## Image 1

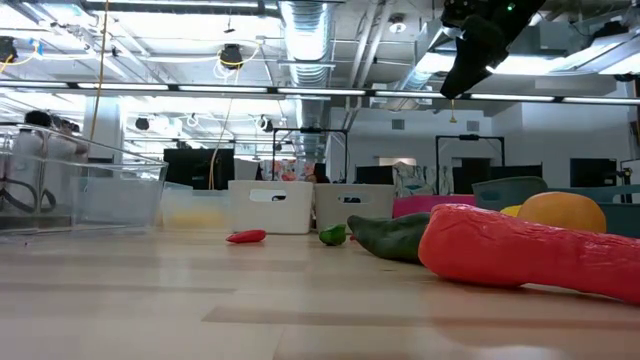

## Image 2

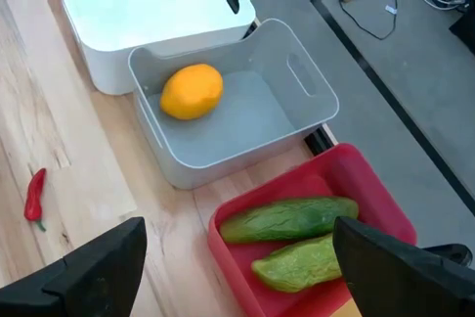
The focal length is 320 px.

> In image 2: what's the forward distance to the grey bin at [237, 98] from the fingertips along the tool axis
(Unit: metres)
About 0.321 m.
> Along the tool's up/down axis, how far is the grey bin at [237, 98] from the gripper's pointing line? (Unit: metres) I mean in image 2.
Up by 0.008 m.
